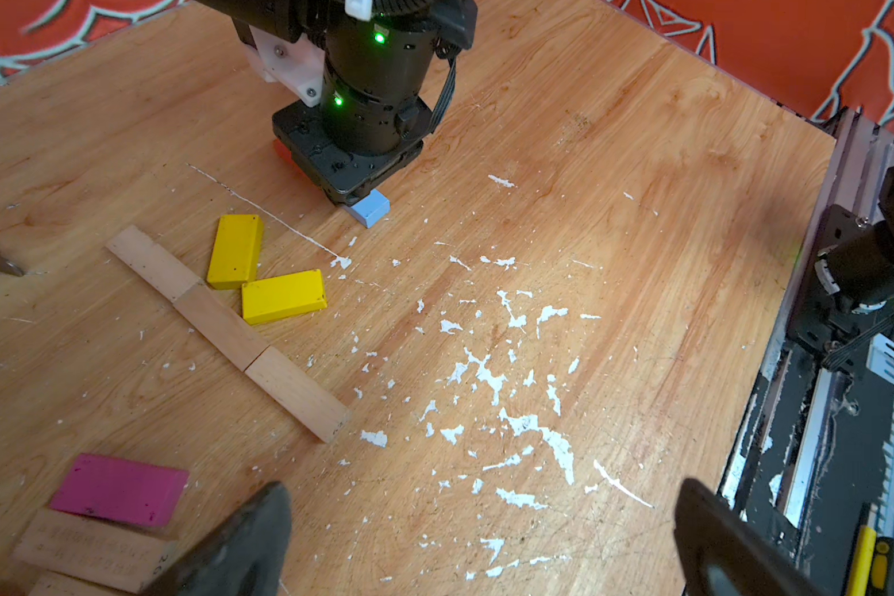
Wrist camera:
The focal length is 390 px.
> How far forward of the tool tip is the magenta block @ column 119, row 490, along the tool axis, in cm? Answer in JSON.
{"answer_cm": 9.2}
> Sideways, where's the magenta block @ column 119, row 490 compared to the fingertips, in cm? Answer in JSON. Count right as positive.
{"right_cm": -22.0}
